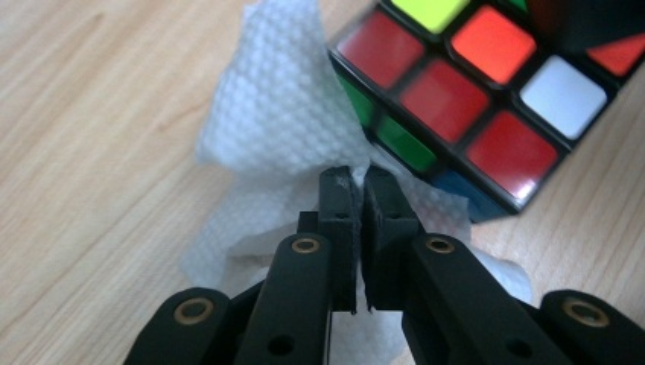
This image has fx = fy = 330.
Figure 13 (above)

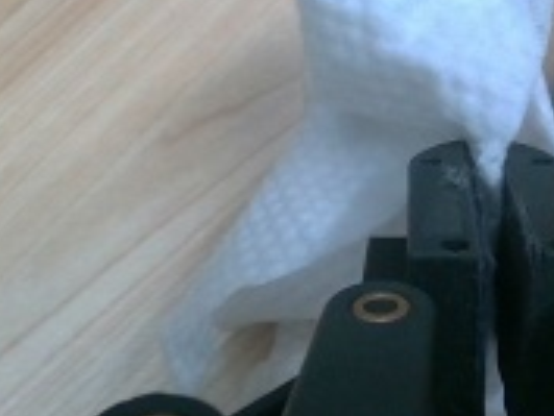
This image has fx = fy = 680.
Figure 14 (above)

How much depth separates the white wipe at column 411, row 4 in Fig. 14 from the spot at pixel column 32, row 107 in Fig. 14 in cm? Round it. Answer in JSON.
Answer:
{"estimate_cm": 9}
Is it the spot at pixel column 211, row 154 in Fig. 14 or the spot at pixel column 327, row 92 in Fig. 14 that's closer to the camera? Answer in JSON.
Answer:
{"estimate": "spot at pixel column 327, row 92 in Fig. 14"}
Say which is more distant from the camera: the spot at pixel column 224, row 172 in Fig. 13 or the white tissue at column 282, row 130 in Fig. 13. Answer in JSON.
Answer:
{"estimate": "spot at pixel column 224, row 172 in Fig. 13"}
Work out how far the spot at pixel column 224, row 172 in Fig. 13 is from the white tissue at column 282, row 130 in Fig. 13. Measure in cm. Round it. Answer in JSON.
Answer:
{"estimate_cm": 5}
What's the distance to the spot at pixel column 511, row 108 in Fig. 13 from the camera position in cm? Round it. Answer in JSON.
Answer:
{"estimate_cm": 7}
